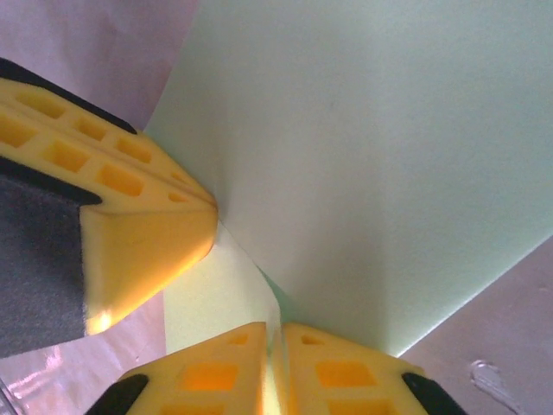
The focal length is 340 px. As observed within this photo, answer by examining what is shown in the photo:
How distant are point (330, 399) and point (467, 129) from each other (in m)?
0.055

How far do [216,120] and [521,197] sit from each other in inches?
2.92

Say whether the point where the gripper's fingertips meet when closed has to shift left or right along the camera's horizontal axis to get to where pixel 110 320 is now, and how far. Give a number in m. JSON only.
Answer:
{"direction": "left", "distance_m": 0.039}

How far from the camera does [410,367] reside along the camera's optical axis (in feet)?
0.216

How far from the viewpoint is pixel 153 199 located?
79 millimetres

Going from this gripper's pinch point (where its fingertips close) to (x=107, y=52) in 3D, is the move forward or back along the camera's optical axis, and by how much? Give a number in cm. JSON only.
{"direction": "forward", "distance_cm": 2.5}

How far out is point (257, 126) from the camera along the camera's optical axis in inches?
3.49

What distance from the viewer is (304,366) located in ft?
0.220

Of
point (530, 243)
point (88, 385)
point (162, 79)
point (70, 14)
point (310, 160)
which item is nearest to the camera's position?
point (530, 243)

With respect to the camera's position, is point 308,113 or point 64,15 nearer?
point 308,113

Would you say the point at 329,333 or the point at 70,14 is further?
the point at 70,14

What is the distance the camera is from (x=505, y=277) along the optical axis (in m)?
0.064

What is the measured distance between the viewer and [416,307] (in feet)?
0.241

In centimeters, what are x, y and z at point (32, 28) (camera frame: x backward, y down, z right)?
(-14.3, -7.8, -10.4)

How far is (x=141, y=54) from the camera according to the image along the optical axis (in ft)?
0.357

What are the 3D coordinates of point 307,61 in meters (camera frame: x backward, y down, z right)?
(-0.079, -0.035, 0.007)

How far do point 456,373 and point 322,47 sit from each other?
76 mm

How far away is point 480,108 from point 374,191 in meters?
0.025

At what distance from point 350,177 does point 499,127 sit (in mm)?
30

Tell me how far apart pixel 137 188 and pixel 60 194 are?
0.022 m

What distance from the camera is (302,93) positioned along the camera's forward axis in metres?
0.080

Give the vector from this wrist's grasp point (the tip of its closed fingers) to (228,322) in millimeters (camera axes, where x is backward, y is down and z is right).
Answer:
(-12, -1, -16)

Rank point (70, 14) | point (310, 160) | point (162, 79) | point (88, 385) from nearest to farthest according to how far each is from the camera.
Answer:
point (310, 160)
point (162, 79)
point (70, 14)
point (88, 385)

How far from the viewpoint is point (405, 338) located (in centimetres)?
7.6

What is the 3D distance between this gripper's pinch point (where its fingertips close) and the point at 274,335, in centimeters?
0.2

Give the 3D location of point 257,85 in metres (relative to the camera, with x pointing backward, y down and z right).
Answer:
(-0.087, -0.032, -0.005)

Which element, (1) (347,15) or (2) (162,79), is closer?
(1) (347,15)
